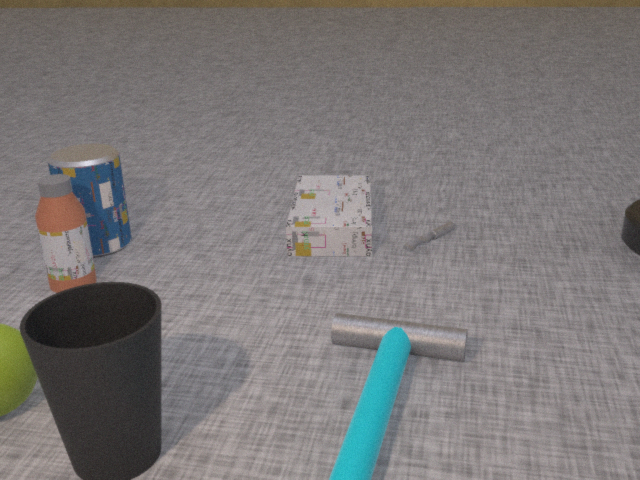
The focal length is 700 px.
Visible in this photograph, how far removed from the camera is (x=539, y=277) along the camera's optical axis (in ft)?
2.311

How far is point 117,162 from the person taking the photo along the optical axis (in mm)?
754

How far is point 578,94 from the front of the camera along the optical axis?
141.5 cm

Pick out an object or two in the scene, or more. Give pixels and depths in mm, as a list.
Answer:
- cup [101,379]: 413 mm
- hammer [384,379]: 512 mm

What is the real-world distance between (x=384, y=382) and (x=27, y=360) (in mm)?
260

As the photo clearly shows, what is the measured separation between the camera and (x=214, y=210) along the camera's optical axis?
88.9cm

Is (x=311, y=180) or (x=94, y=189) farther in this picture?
(x=311, y=180)

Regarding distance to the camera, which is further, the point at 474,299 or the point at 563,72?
the point at 563,72

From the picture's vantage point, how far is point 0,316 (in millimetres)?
658

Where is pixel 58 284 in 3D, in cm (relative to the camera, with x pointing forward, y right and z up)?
(69.3, -25.8, -4.4)

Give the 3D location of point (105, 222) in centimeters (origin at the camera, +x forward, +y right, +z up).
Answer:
(75.6, -23.1, 1.9)

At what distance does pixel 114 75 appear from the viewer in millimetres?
1707

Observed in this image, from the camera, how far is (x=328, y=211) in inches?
30.77

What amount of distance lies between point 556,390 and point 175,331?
32.4 centimetres

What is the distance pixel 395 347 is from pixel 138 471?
0.210 meters

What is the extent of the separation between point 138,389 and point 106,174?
0.365 meters

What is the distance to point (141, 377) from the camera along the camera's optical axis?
0.431 metres
